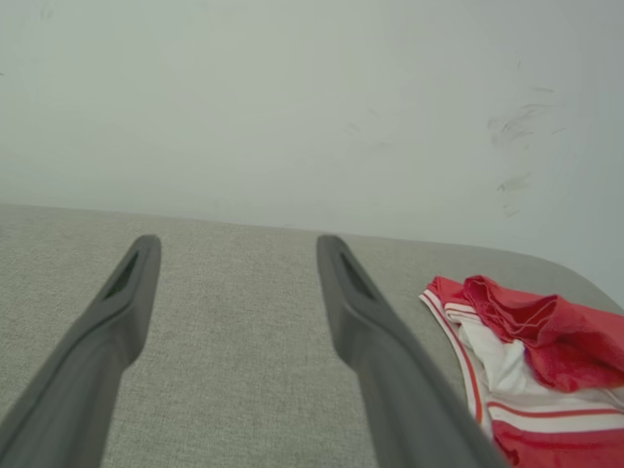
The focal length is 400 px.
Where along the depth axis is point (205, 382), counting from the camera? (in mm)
Around 262 mm
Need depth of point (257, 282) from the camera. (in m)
Around 0.373 m
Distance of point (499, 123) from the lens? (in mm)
Around 640 mm
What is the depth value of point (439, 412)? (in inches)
Around 2.6 in
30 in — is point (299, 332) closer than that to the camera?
Yep
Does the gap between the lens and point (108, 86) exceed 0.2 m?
Yep
